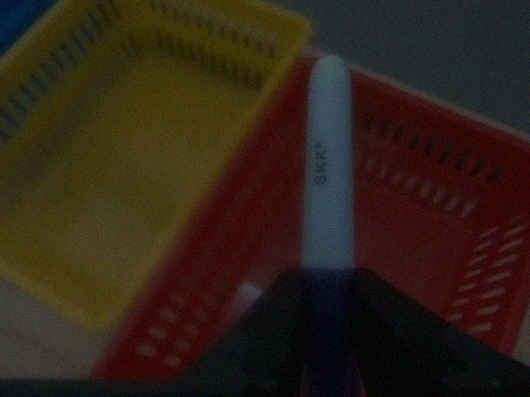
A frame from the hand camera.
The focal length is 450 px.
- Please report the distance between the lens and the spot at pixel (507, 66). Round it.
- 51 in
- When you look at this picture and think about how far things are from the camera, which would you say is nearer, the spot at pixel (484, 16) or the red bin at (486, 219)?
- The red bin at (486, 219)
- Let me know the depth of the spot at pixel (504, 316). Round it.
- 6 in
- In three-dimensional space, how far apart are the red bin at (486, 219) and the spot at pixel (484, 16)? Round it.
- 57 in
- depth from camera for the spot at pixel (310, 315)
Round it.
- 4 in
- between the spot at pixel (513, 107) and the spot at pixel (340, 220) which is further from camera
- The spot at pixel (513, 107)
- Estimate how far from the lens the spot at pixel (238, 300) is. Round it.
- 8 in
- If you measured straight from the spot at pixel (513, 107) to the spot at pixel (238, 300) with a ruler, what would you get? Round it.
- 51 in
